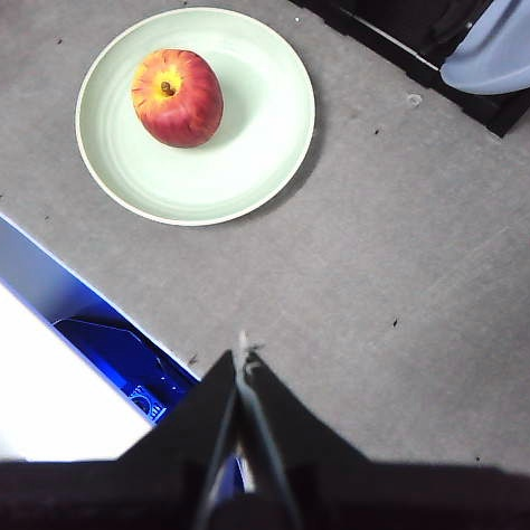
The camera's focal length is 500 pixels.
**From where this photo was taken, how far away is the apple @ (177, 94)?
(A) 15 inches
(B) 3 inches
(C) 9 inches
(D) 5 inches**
(A) 15 inches

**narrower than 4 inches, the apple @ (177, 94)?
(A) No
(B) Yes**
(B) Yes

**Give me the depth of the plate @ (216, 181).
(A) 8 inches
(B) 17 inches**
(B) 17 inches

